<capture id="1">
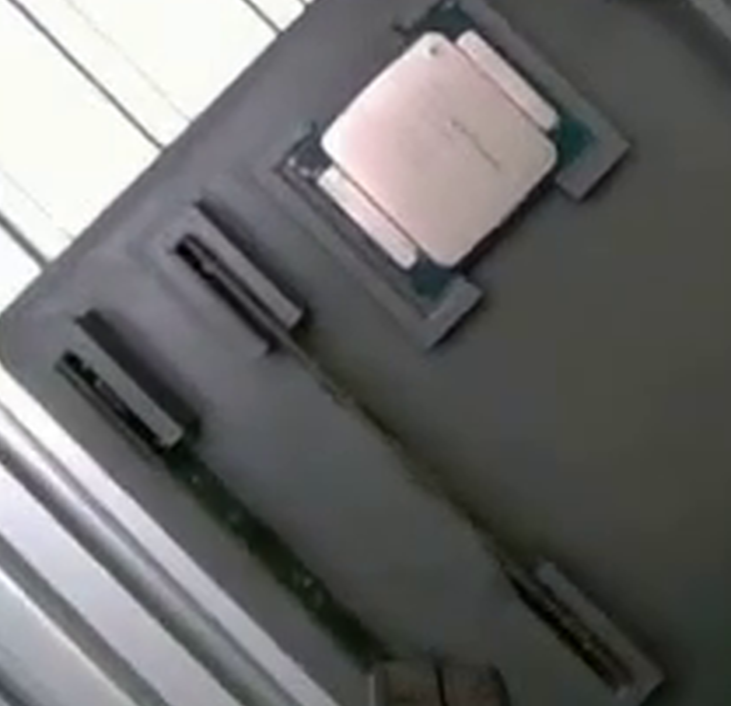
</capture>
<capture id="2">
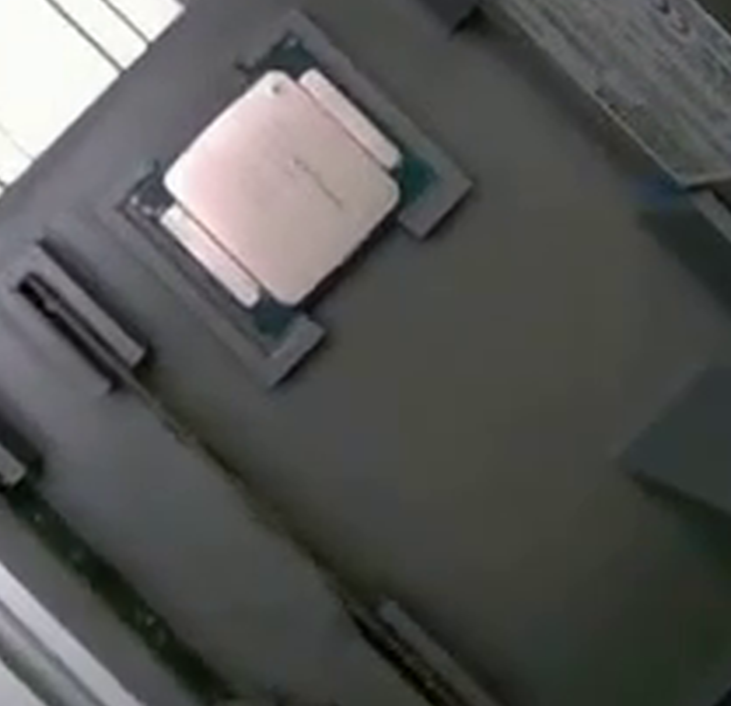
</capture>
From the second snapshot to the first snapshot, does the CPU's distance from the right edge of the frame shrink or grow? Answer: shrink
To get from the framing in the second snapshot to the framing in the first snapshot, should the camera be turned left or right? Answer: left
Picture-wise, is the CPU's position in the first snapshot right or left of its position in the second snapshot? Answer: right
